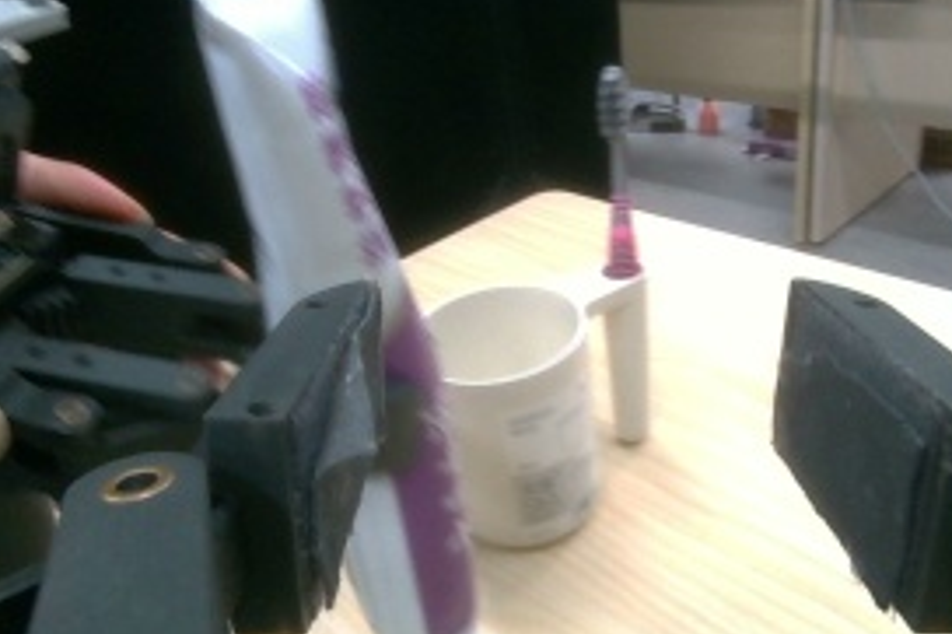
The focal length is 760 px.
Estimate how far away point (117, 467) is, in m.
0.07
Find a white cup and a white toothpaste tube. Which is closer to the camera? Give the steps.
White cup: at (505, 327), depth ~ 35.7 cm
White toothpaste tube: at (327, 246), depth ~ 14.7 cm
Depths: 14.7 < 35.7
Answer: white toothpaste tube
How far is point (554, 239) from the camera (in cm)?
60.2
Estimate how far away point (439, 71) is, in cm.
113.5
